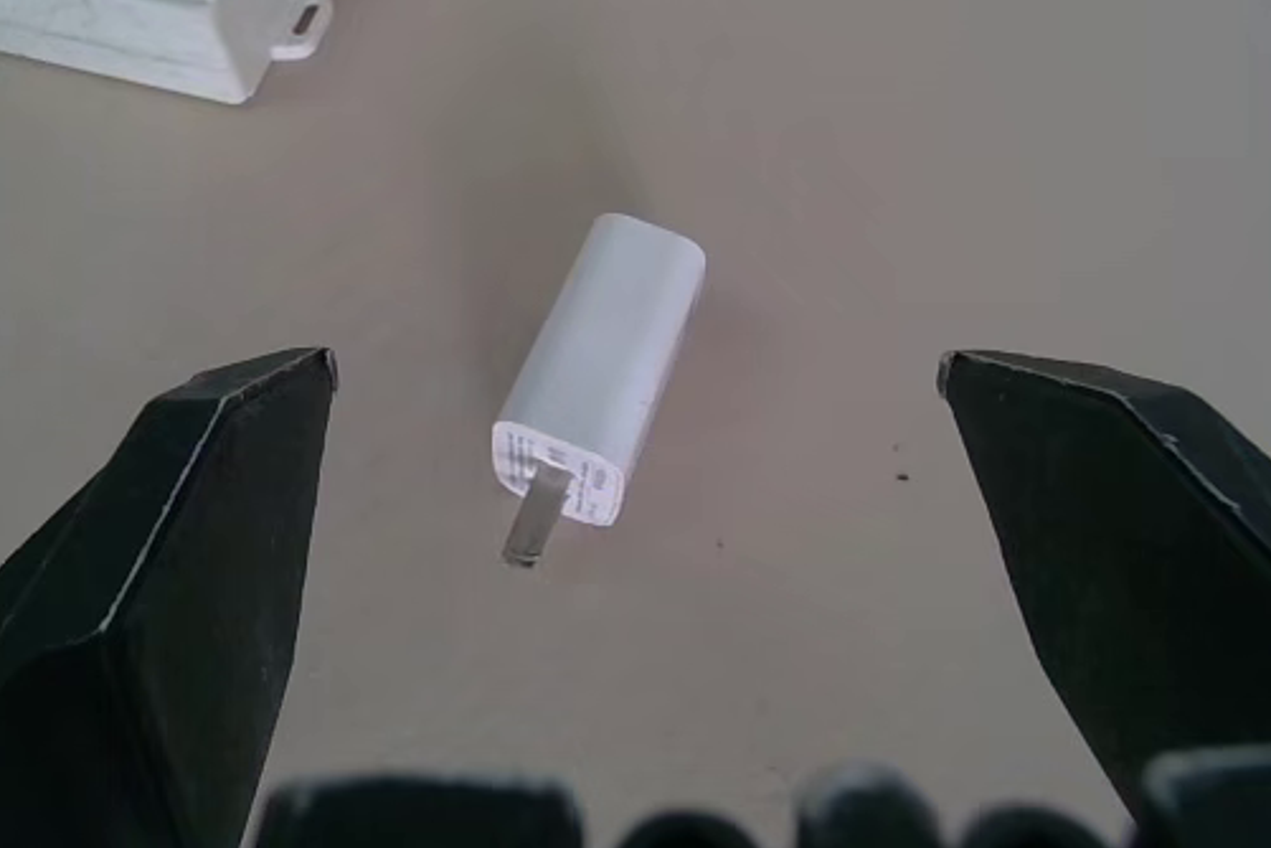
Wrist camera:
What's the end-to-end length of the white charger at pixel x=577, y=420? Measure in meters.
0.069 m.
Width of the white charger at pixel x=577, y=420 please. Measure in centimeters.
2.5 cm.
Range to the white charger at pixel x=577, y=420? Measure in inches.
6.9 in.
